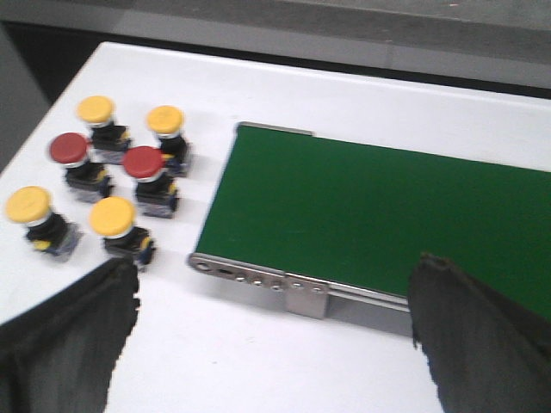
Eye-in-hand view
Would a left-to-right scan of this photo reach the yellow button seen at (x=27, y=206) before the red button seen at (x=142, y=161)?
yes
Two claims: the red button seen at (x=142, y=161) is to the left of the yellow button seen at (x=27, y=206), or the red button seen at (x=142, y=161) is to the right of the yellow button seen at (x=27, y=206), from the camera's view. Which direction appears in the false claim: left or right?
left
